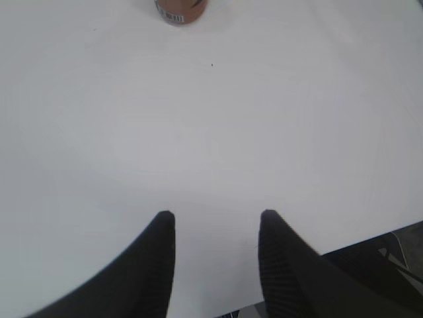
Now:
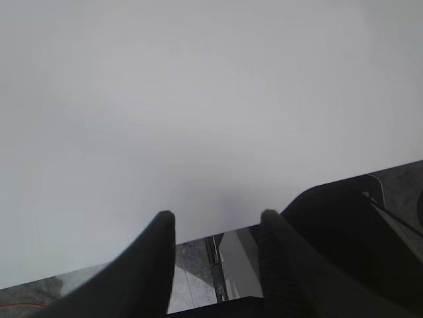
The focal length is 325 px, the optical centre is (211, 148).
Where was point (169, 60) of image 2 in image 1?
[173, 144]
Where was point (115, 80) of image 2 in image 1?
[124, 166]
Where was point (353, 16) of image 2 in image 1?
[337, 93]
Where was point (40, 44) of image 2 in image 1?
[57, 139]
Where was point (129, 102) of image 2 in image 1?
[138, 185]
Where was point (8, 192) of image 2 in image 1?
[23, 281]
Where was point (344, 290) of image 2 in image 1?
on the gripper
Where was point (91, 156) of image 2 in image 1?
[103, 240]
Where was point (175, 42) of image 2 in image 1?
[178, 127]
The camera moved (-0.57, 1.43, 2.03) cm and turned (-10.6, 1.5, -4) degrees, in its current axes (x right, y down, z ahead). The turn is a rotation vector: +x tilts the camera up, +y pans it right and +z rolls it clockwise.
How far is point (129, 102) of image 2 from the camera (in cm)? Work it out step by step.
Match in image 1: (138, 185)
Lens distortion: small
Corrected for the turn = (138, 185) rotated by (10.6, -1.5, 4) degrees = (129, 119)
Disparity in y = 119 - 102 = 17 px
Pixels from centre = 119 - 148 = -29 px
Depth = (focal length * move down - pixels from centre * move ahead) / disparity = (325 * 1.43 - (-29) * 2.03) / 17 = (464.75 - (-58.87)) / 17 = 523.62 / 17 = 30.8 cm
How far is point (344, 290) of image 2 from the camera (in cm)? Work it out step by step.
Match in image 1: it moves with the camera, so can't triangulate
Depth by eye: about 7.0 cm
